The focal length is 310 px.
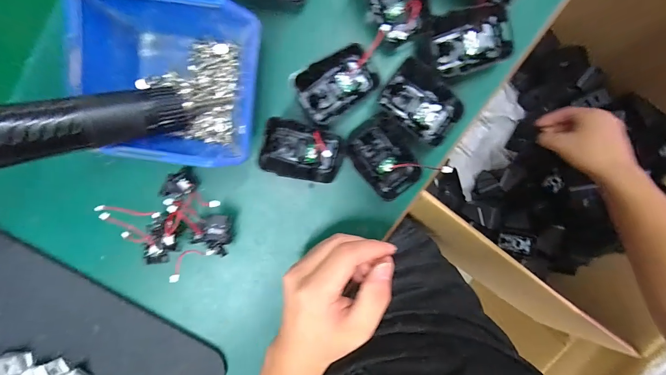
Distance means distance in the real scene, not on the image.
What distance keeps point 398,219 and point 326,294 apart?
9.8cm

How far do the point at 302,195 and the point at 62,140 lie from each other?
17.3 cm

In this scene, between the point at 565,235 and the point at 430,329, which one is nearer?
the point at 430,329

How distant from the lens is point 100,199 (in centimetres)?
29.9

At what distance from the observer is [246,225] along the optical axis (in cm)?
29.7

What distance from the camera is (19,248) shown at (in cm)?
29.6

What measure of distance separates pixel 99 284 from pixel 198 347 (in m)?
0.115

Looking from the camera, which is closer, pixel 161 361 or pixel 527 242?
pixel 161 361

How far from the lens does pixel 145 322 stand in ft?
1.020

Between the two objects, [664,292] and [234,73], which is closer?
[234,73]

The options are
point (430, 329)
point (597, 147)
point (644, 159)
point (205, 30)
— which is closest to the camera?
point (205, 30)

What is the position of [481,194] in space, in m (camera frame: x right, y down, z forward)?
(0.294, 0.014, 0.617)

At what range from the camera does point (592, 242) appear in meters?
0.550

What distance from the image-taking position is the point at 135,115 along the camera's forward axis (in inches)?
8.30

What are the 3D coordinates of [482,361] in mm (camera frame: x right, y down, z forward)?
(134, 156, 278)

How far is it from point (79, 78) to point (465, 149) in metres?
0.621

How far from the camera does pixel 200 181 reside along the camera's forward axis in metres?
0.285

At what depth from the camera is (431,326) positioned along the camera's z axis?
348mm

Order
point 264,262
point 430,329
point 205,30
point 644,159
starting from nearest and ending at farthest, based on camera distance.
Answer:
point 205,30 → point 264,262 → point 430,329 → point 644,159

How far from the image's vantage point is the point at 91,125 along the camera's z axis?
0.649 ft

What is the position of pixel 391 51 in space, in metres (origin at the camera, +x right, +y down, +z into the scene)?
(0.049, -0.115, 0.262)

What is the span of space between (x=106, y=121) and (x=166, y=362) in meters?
0.250

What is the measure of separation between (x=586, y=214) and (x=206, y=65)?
64.1cm
